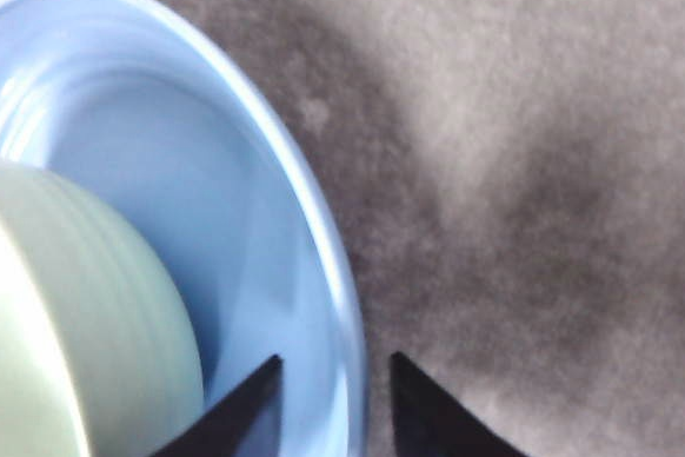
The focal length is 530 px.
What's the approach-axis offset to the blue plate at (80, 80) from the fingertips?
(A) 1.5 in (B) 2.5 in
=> B
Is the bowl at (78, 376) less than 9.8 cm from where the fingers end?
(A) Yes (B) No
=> A
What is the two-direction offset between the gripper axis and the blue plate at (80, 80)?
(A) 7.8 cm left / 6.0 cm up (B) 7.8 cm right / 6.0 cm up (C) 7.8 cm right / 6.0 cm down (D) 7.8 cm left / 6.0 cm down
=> A
